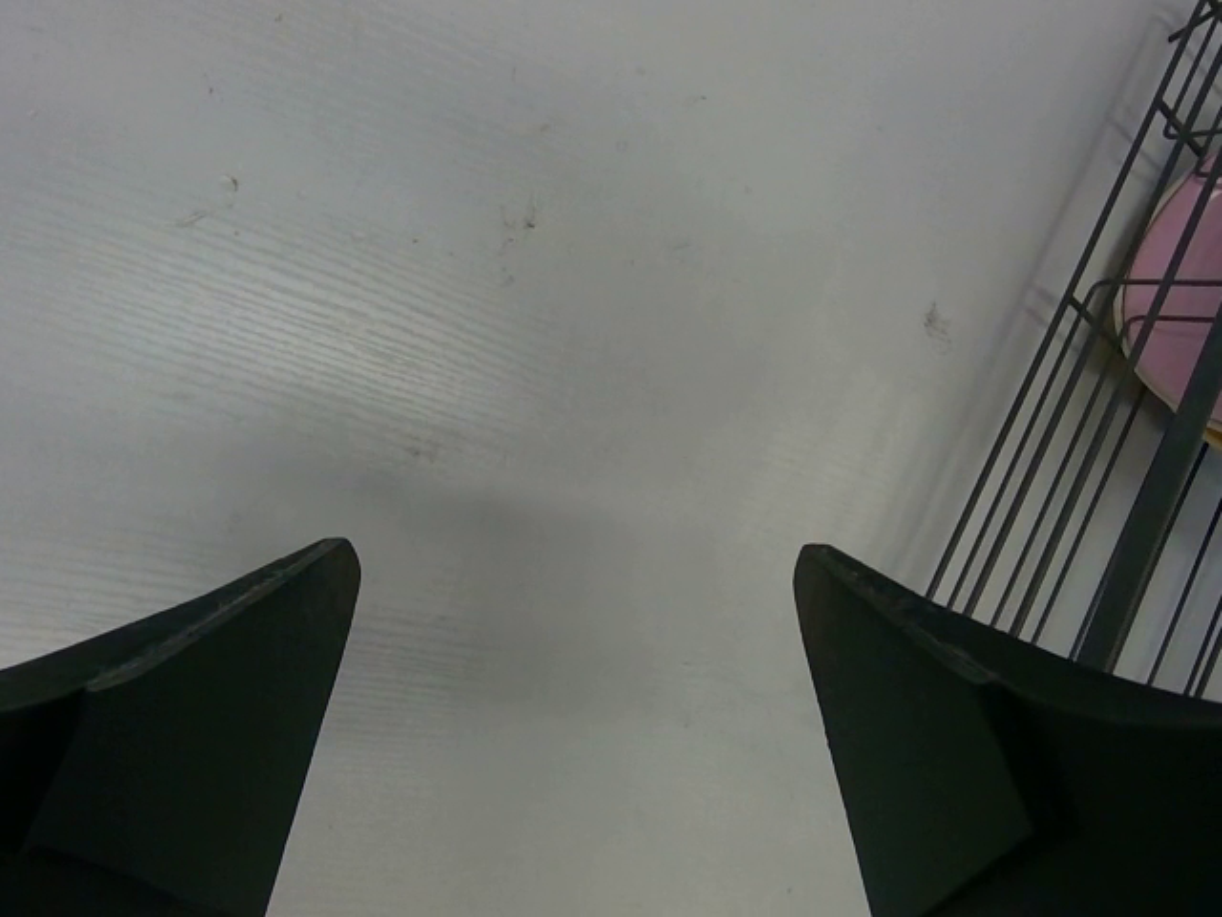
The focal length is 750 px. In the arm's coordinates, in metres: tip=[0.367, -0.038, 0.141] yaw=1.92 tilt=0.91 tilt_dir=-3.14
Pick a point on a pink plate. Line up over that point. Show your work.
Pink plate: pixel (1173, 348)
Spot straight below the gripper: (450, 503)
Error right in the picture ≈ 0.340 m
Error up in the picture ≈ 0.066 m
Picture right, in the arm's axes = (cos(yaw), sin(yaw)) = (cos(1.92), sin(1.92)) = (-0.342, 0.940)
Picture up, in the arm's axes = (-sin(yaw), cos(yaw)) = (-0.940, -0.342)
Move = error right × picture right + error up × picture up = 0.340 × (-0.342, 0.940) + 0.066 × (-0.940, -0.342) = (-0.178, 0.297) m
New position = tip + move = (0.367, -0.038) + (-0.178, 0.297) = (0.189, 0.259) m
Length of the move = √((-0.178)² + 0.297²) = 0.346 m
Already lined up (within 0.02 m)? 0.346 ≥ 0.02, so no
